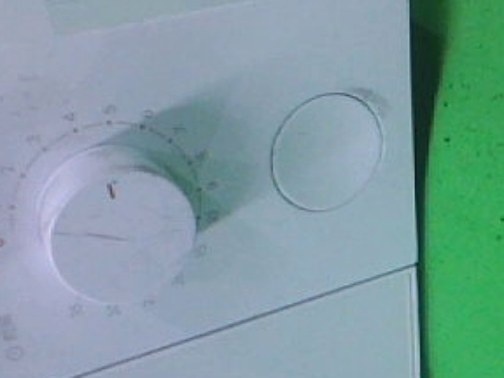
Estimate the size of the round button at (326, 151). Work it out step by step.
Actual size ≈ 3.5 cm
Endpoints: (282, 196), (370, 108)
Apparent size = sqrt((370 - 282)^2 + (196 - 108)^2) = 124 px
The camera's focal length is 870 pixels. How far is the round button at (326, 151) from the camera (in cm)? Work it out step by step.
Depth = focal length * actual size / apparent size = 870 * 3.5 / 124 = 24.6 cm
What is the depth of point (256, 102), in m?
0.230
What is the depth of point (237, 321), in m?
0.258
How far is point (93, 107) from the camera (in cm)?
21.3
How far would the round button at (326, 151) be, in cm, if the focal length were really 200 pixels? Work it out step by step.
Depth = focal length * actual size / apparent size = 200 * 3.5 / 124 = 5.6 cm
